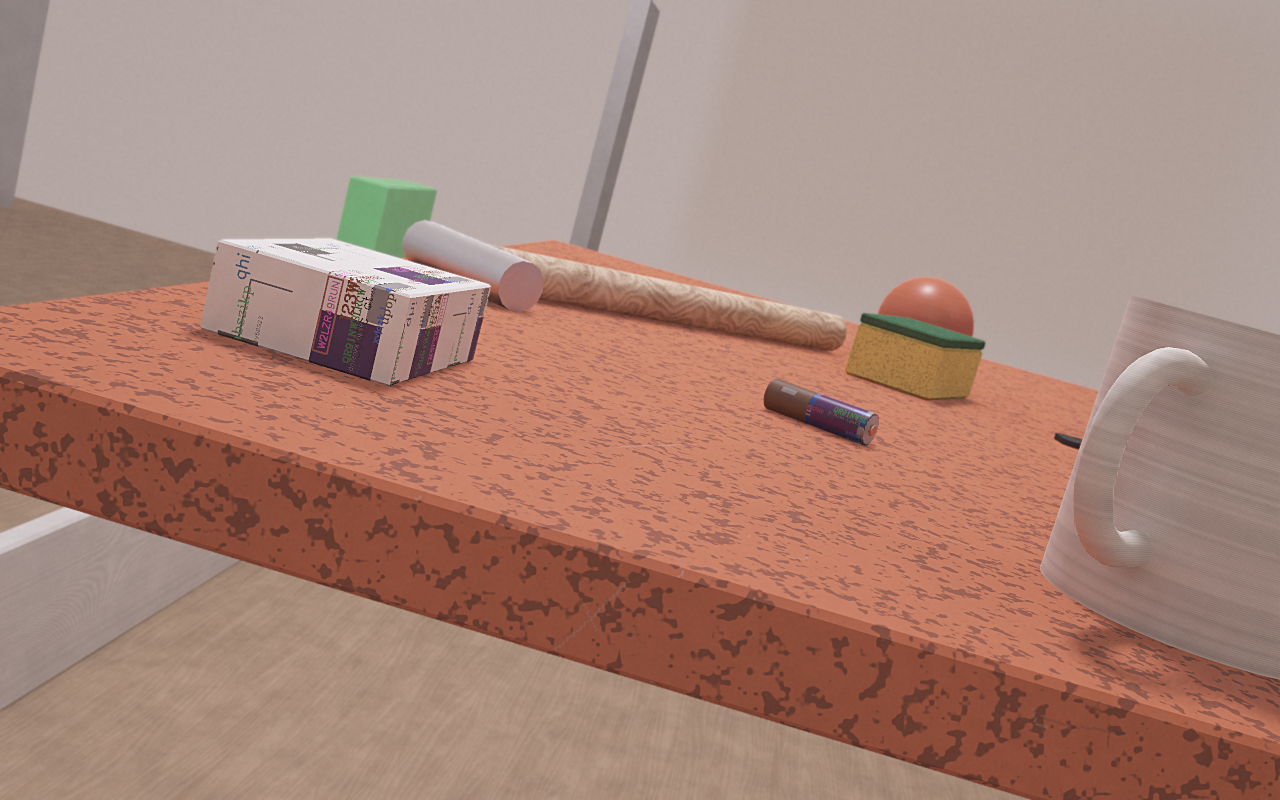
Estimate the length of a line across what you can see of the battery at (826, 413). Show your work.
Real size ~ 5.2 cm
Opposite edges: (765, 390), (876, 432)
Size in pixels = sqrt((876 - 765)**2 + (432 - 390)**2) = 119 px
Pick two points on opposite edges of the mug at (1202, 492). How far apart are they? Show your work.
Real size ~ 8.8 cm
Opposite edges: (1154, 638), (1257, 329)
Size in pixels = sqrt((1257 - 1154)**2 + (638 - 329)**2) = 326 px
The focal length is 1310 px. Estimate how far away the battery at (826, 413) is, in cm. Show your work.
Depth = focal length * real size / size in pixels = 1310 * 5.2 / 119 = 57.2 cm
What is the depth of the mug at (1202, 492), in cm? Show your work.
Depth = focal length * real size / size in pixels = 1310 * 8.8 / 326 = 35.4 cm
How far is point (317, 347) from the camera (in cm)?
41.8
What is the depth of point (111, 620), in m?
1.715
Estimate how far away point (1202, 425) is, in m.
0.353
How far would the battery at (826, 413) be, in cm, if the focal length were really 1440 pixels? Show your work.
Depth = focal length * real size / size in pixels = 1440 * 5.2 / 119 = 62.9 cm
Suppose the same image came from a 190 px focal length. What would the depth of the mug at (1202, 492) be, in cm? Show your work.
Depth = focal length * real size / size in pixels = 190 * 8.8 / 326 = 5.1 cm
